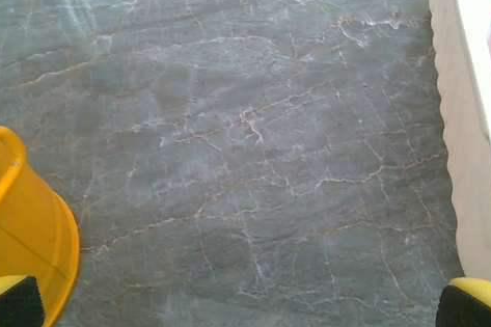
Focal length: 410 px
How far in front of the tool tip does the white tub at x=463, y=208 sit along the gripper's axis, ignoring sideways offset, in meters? Approx. 0.05 meters.
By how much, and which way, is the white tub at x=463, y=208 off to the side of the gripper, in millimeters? Right 78 millimeters.
